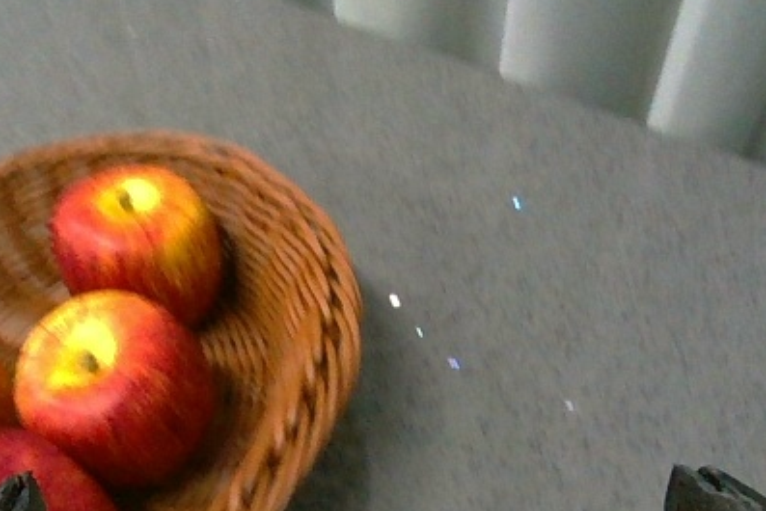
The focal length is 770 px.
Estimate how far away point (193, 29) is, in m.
0.578
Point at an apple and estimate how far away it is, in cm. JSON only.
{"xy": [116, 384], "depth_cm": 25.8}
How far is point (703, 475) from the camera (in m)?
0.095
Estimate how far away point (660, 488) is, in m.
0.288
